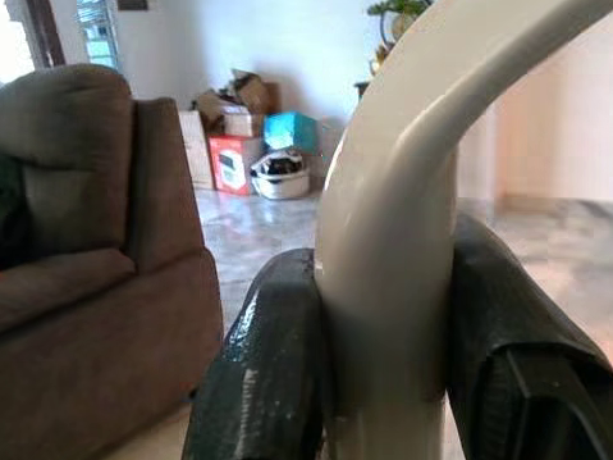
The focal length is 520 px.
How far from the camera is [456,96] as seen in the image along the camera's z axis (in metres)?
0.061

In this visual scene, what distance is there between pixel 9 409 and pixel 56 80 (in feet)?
2.057

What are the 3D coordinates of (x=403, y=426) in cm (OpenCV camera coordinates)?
(1.6, 3.2, 8.4)

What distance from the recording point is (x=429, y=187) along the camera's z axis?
6.5 cm

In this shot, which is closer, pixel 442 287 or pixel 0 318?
pixel 442 287

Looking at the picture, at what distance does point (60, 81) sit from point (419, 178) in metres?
1.107

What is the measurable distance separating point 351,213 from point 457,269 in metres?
0.019

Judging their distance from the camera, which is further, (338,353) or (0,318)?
(0,318)

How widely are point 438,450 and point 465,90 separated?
0.229ft

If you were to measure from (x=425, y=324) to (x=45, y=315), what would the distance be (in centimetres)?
105.6

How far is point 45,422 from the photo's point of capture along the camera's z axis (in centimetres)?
100.1

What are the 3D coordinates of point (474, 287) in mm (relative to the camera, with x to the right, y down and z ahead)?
(23, 8, 70)

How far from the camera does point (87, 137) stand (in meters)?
1.028

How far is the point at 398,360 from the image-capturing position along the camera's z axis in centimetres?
7.6

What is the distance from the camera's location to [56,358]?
3.267 ft

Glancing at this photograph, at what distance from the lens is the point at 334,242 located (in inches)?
2.82

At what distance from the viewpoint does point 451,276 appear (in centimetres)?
7.3

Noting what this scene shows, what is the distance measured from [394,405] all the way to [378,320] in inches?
0.72

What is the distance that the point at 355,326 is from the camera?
0.074 metres

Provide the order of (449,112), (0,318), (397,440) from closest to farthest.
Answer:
(449,112), (397,440), (0,318)

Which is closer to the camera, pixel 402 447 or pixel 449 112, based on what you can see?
pixel 449 112

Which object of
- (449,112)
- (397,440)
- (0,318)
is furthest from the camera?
(0,318)

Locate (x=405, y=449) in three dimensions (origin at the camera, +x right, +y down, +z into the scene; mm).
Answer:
(17, 38, 87)
